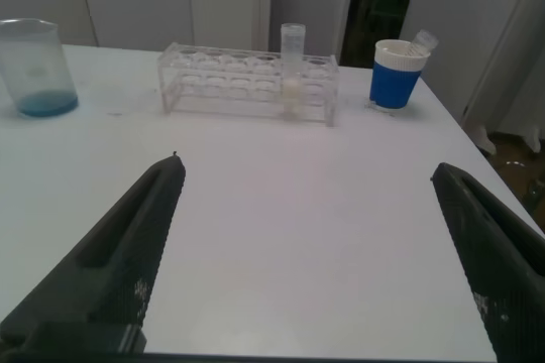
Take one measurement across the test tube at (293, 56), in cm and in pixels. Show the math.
True size ≈ 11.3 cm
Endpoints: (293, 23), (293, 112)
Size in the image = 112 - 23 = 89 px
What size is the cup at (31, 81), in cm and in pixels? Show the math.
True size ≈ 12.0 cm
Endpoints: (14, 19), (42, 116)
Size in the image = sqrt((42 - 14)^2 + (116 - 19)^2) = 101 px
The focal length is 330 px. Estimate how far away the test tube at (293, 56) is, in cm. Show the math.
Distance = focal length * true size / size in the image = 330 * 11.3 / 89 = 41.9 cm
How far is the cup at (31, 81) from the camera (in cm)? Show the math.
Distance = focal length * true size / size in the image = 330 * 12.0 / 101 = 39.2 cm
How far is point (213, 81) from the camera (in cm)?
46.0
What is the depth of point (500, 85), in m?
1.531
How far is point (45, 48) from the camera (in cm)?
39.0
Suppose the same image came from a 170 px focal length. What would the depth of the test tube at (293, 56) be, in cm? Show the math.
Distance = focal length * true size / size in the image = 170 * 11.3 / 89 = 21.6 cm
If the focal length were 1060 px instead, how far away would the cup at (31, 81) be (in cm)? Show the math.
Distance = focal length * true size / size in the image = 1060 * 12.0 / 101 = 125.9 cm
